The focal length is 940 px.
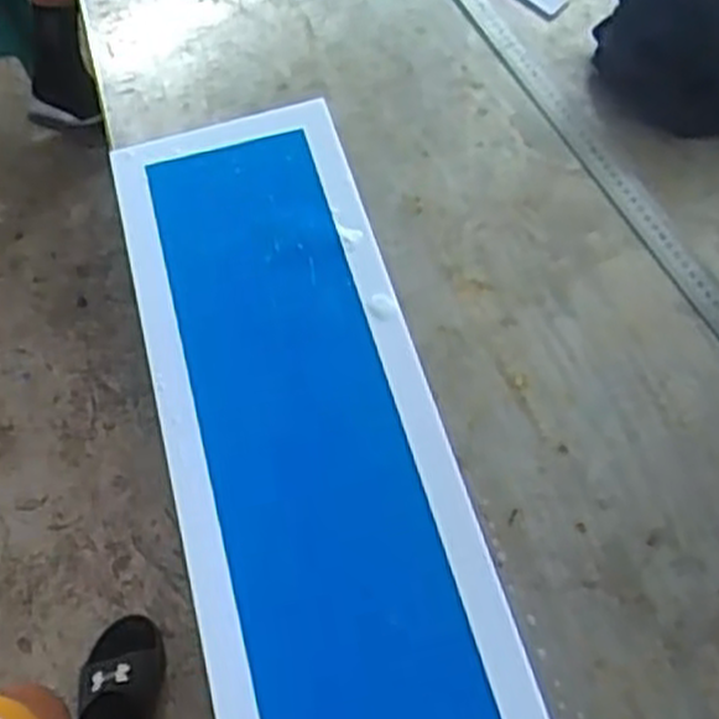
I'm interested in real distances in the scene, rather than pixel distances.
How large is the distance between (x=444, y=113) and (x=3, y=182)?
118.3 centimetres

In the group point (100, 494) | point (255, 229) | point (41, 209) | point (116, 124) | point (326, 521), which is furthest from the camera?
point (41, 209)

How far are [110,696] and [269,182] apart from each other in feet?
2.60

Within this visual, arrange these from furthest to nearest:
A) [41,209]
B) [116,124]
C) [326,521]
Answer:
[41,209]
[116,124]
[326,521]

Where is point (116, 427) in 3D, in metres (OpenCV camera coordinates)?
(-0.396, 0.111, 1.498)

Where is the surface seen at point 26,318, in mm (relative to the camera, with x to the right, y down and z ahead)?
(-590, -73, 1609)

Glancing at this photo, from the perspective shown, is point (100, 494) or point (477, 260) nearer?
point (477, 260)

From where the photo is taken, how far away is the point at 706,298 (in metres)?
0.75

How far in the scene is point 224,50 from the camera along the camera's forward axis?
0.90 m

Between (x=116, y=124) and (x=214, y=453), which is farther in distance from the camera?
(x=116, y=124)

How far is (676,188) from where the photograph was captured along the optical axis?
31.88 inches

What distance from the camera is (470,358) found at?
0.73 meters

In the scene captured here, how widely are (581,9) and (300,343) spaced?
0.44 metres

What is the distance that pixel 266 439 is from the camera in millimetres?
693

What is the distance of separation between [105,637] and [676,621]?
0.92 m

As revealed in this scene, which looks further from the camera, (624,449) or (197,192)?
(197,192)

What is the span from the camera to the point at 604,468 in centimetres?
68.1

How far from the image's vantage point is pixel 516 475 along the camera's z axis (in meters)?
0.68

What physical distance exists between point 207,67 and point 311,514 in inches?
18.17

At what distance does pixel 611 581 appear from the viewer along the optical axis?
64.4cm

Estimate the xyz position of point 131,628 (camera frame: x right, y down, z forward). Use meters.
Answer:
(-0.328, 0.387, 1.327)

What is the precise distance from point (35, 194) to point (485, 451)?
131.9cm

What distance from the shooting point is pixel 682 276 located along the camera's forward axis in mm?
762
